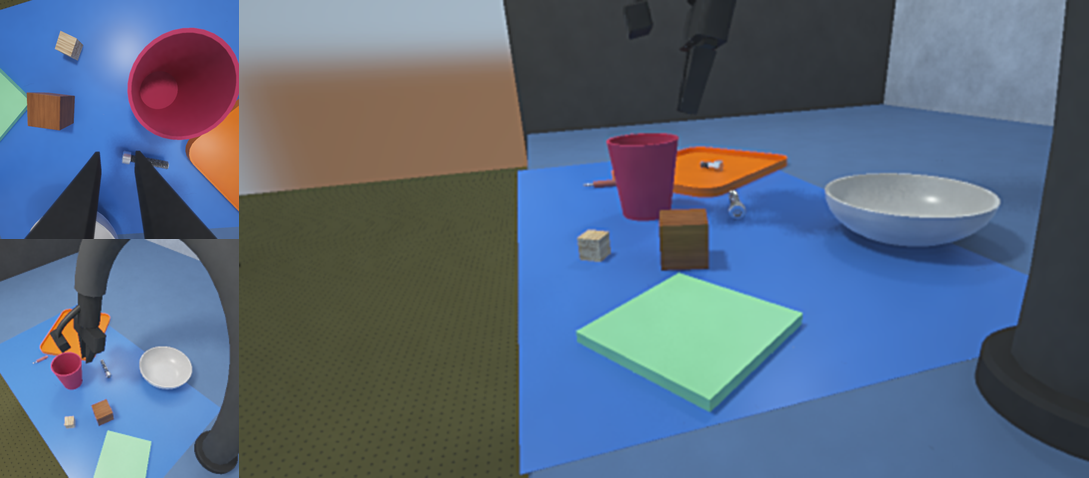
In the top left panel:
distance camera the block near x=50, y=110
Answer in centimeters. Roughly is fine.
16 centimeters

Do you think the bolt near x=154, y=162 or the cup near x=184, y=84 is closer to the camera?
The cup

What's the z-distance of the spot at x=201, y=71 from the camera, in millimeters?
123 millimeters

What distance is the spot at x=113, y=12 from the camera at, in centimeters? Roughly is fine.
17 centimeters

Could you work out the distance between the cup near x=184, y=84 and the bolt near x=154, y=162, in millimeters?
114 millimeters

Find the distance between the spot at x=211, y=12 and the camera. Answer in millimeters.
159 millimeters

